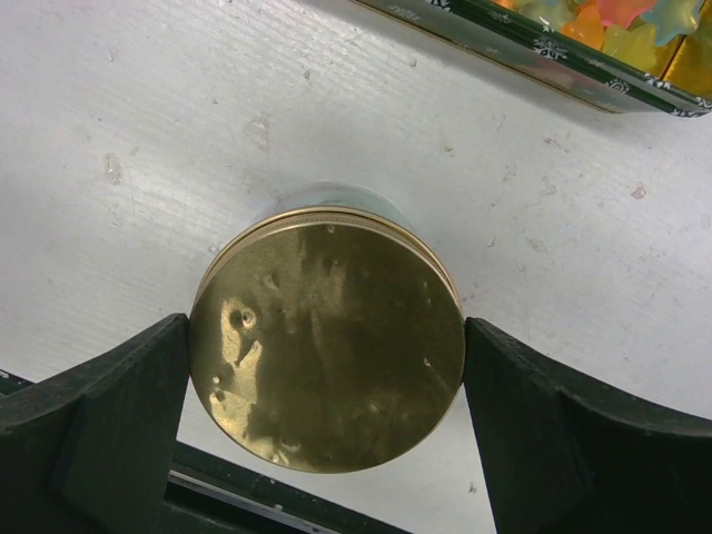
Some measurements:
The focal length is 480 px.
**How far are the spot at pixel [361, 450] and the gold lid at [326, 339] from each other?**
3.6cm

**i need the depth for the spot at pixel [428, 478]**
23.7cm

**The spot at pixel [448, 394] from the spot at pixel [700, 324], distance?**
14.8cm

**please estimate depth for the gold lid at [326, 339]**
13.3cm

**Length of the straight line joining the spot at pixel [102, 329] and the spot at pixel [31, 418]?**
14.9cm

